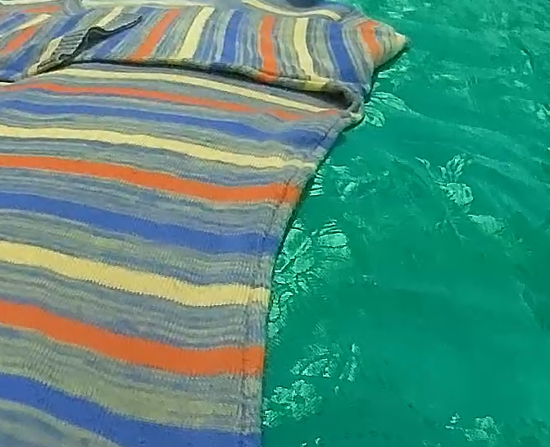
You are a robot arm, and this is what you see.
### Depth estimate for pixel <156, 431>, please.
13.4 cm.

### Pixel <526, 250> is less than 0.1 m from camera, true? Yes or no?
No.

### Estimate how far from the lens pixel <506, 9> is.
60.9 cm.

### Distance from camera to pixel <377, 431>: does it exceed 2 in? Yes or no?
Yes.

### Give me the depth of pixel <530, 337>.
17.3 cm.

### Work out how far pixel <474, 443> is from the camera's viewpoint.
13.8 cm.

